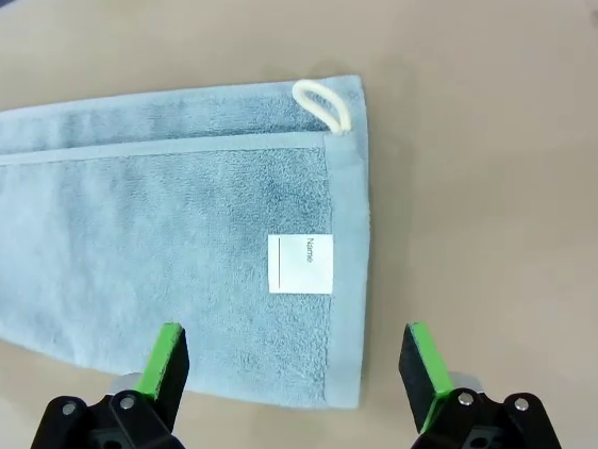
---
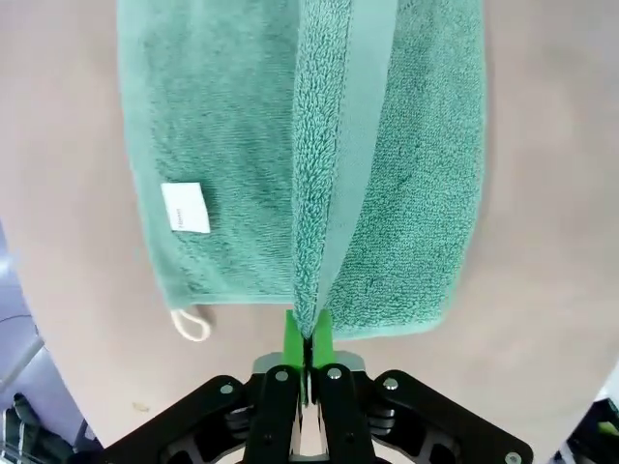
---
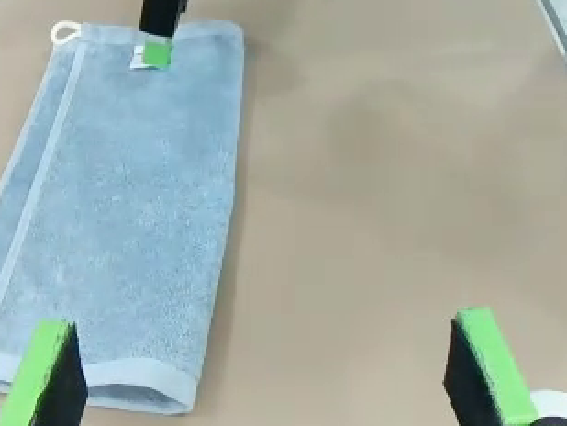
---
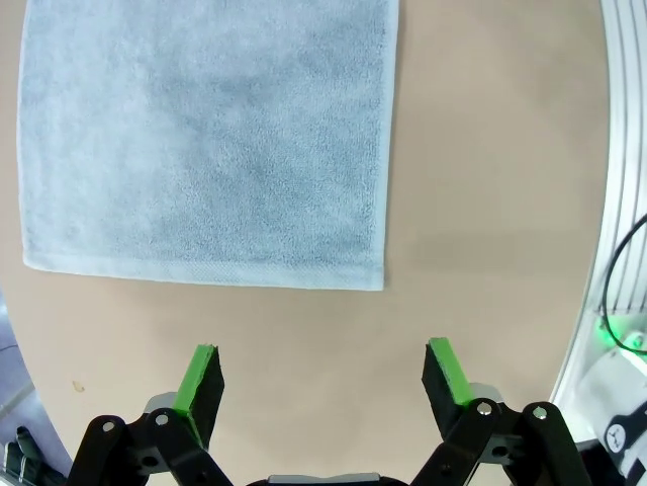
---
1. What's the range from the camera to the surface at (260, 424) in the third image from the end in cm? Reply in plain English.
8 centimetres from the camera.
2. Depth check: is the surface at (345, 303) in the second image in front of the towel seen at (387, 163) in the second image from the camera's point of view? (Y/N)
N.
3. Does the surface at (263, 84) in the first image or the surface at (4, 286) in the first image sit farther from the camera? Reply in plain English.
Farther: the surface at (4, 286) in the first image
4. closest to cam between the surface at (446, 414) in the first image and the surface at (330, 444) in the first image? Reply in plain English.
Should be the surface at (446, 414) in the first image.
